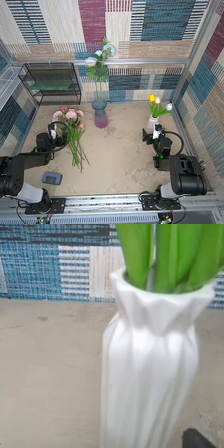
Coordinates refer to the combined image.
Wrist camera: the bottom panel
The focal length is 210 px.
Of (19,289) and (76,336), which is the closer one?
(76,336)

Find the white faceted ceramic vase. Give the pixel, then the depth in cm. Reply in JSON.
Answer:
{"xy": [148, 381], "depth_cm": 11.4}

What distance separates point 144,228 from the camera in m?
0.104

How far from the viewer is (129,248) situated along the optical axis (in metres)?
0.108

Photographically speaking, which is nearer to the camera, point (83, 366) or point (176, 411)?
point (176, 411)

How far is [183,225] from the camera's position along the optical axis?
0.103m

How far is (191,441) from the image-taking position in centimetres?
9.6

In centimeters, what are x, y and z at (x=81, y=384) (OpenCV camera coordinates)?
(-4.4, 6.3, 29.5)

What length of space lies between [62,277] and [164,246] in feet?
1.344

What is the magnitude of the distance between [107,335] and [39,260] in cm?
40.7

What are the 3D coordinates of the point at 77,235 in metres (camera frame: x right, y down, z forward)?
(-0.075, -0.198, 0.429)

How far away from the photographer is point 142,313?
0.329 ft

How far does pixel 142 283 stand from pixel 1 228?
17.60 inches

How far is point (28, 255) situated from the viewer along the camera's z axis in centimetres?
45.5

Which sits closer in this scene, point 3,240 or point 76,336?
point 76,336

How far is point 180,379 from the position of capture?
11.9 cm

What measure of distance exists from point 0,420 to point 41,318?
0.688ft

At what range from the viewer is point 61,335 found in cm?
37.4
